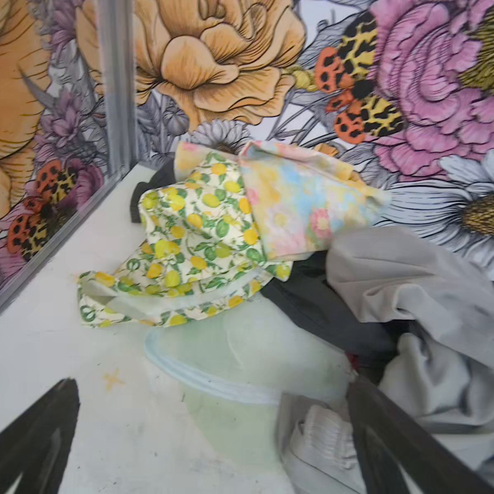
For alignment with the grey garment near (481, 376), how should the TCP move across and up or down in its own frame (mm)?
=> Right by 231 mm; down by 118 mm
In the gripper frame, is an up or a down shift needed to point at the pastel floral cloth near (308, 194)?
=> Down
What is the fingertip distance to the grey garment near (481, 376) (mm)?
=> 277 mm
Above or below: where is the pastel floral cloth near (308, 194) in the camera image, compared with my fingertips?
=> Above
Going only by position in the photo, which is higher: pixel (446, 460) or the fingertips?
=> The fingertips
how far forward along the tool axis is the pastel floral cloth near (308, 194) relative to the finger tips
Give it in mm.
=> 334 mm
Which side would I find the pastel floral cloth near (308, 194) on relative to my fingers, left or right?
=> Right
